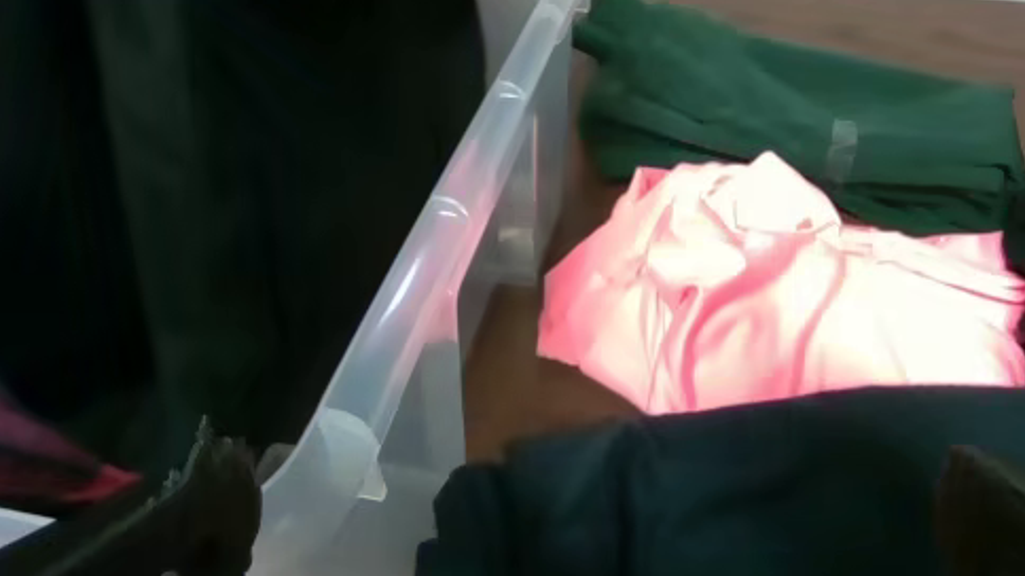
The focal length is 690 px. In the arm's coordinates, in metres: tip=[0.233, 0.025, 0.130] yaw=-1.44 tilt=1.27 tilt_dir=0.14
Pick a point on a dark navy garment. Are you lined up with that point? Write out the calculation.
Dark navy garment: at (814, 507)
Spot straight below the gripper: below the picture
Gap right in the picture ≈ 0.055 m
Gap up in the picture ≈ 0.043 m
Picture right, in the arm's axes = (cos(yaw), sin(yaw)) = (cos(-1.44), sin(-1.44)) = (0.130, -0.991)
Picture up, in the arm's axes = (-sin(yaw), cos(yaw)) = (0.991, 0.130)
Move = gap right * picture right + gap up * picture up = 0.055 * (0.130, -0.991) + 0.043 * (0.991, 0.130) = (0.050, -0.049) m
Goal = tip + move = (0.233, 0.025) + (0.050, -0.049) = (0.283, -0.024) m
Length of the move = sqrt(0.050^2 + (-0.049)^2) = 0.070 m
Lined up (within 0.02 m)? 0.070 >= 0.02, so no
